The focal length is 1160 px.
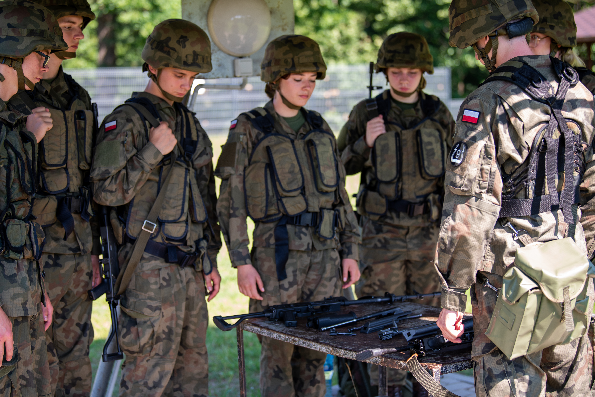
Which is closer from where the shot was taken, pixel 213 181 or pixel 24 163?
pixel 24 163

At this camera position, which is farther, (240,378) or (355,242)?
(355,242)

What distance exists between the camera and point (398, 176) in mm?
8453

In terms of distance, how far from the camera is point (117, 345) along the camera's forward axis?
660 centimetres

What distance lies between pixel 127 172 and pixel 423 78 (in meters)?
3.02

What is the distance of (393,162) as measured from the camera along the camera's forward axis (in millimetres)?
8469

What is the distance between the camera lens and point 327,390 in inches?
318

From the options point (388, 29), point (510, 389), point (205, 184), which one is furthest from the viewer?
point (388, 29)

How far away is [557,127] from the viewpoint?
15.6 ft

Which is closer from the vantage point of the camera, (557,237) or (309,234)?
(557,237)

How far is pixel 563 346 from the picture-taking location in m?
4.80

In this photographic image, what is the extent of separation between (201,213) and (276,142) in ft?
2.21

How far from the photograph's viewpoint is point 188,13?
28.7ft

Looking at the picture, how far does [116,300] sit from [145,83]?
89.4 feet

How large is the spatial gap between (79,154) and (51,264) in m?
0.69

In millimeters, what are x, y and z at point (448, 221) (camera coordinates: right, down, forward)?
(618, 95, 4777)

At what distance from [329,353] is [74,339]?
7.21 ft

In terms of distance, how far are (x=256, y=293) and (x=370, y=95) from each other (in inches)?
115

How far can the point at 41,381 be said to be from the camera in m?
5.46

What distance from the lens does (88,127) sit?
23.0 feet

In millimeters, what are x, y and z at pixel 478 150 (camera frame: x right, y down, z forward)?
(732, -193, 4715)

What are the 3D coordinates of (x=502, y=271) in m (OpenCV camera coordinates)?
(0.83, 0.29, 4.68)

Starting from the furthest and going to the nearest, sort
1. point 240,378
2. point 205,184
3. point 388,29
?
point 388,29 → point 205,184 → point 240,378
